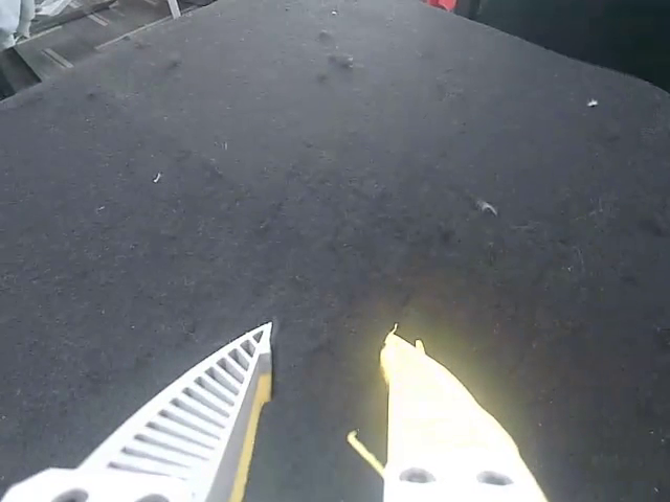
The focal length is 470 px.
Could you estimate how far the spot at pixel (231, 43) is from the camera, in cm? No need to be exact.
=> The spot at pixel (231, 43) is at a depth of 41 centimetres.
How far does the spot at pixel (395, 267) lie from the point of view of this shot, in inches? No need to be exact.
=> The camera is separated from the spot at pixel (395, 267) by 11 inches.
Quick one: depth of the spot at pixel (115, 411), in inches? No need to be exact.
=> The distance between the lens and the spot at pixel (115, 411) is 9 inches.
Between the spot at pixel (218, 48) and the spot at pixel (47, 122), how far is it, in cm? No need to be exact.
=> Between the spot at pixel (47, 122) and the spot at pixel (218, 48), the distance is 15 centimetres.
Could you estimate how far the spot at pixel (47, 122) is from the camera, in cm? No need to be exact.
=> The camera is separated from the spot at pixel (47, 122) by 35 centimetres.
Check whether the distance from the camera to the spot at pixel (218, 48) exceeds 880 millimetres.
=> no
